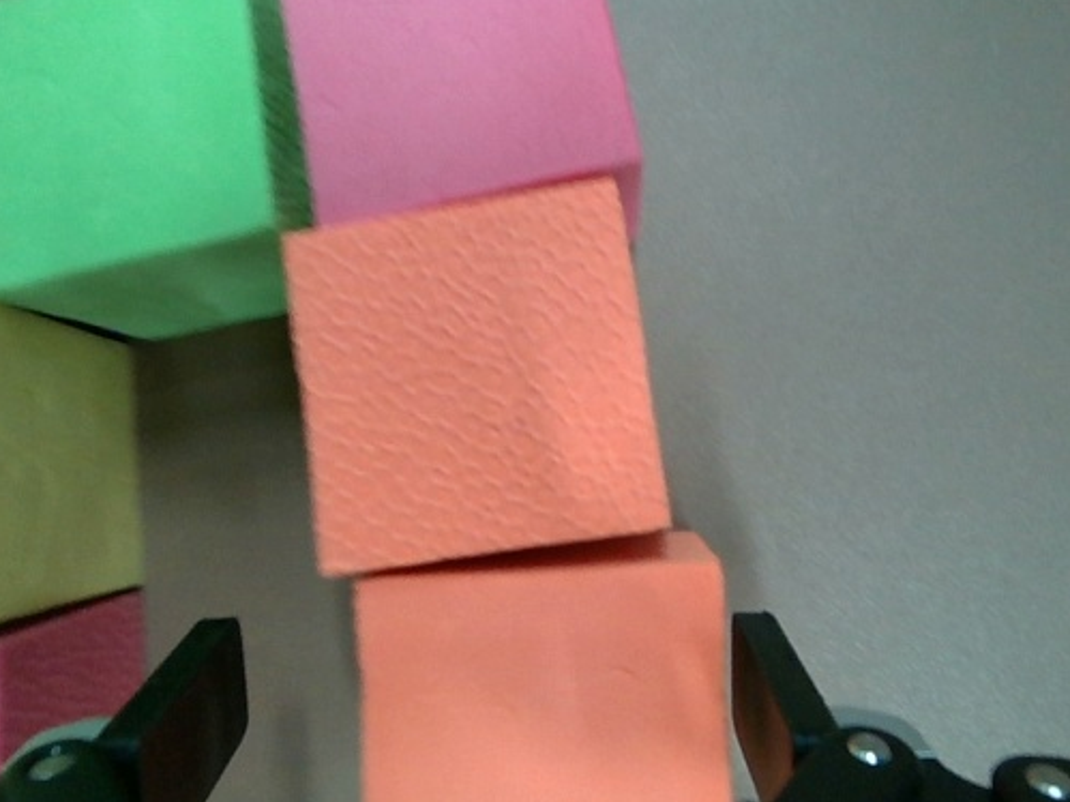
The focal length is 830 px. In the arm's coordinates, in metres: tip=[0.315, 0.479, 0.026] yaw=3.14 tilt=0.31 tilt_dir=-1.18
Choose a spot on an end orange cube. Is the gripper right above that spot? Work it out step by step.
End orange cube: pixel (541, 691)
Spot straight below the gripper: (491, 631)
Gap right in the picture ≈ 0.014 m
Gap up in the picture ≈ -0.002 m
Picture right, in the arm's axes = (cos(yaw), sin(yaw)) = (cos(3.14), sin(3.14)) = (-1.000, 0.002)
Picture up, in the arm's axes = (-sin(yaw), cos(yaw)) = (-0.002, -1.000)
Move = gap right · picture right + gap up · picture up = 0.014 · (-1.000, 0.002) + (-0.002) · (-0.002, -1.000) = (-0.014, 0.002) m
New position = tip + move = (0.315, 0.479) + (-0.014, 0.002) = (0.301, 0.481) m
Distance to move = √((-0.014)² + 0.002²) = 0.014 m
Lined up (within 0.02 m)? 0.014 < 0.02, so yes
